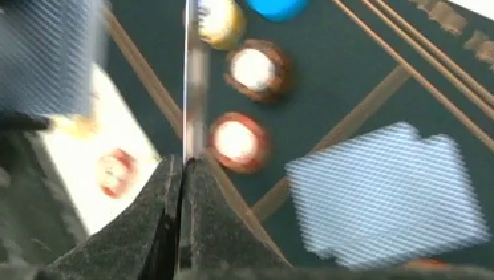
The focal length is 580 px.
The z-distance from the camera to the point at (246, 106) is 43.6 cm.
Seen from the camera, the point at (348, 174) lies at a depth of 38.7 cm.
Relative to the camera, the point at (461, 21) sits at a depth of 36.8 cm.
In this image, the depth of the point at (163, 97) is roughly 48.0 cm.
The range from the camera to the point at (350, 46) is 40.2 cm.
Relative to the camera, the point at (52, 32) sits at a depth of 27.4 cm.
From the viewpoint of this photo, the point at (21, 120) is 28.4 cm away.
